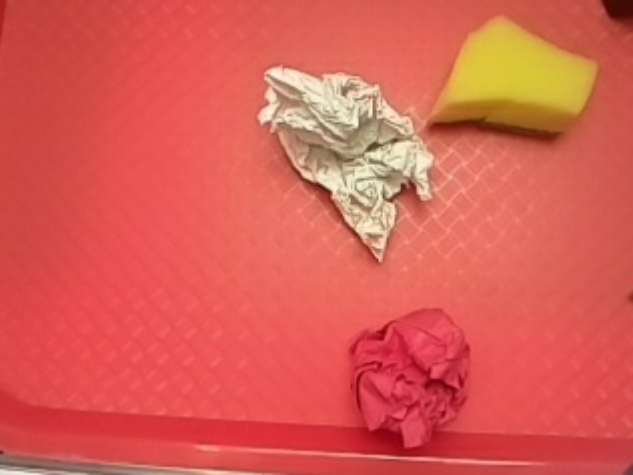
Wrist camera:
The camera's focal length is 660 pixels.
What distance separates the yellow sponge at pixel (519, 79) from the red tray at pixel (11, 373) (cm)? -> 24.7 cm or so.
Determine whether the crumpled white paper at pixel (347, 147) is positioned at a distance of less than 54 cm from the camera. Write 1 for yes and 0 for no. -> 1
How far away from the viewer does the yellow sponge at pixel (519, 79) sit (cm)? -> Somewhere near 26.3 cm.
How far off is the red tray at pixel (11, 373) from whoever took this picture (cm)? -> Looks like 28.4 cm.
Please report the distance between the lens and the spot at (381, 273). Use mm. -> Around 279 mm.
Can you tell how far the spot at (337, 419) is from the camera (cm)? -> Maybe 27.2 cm.
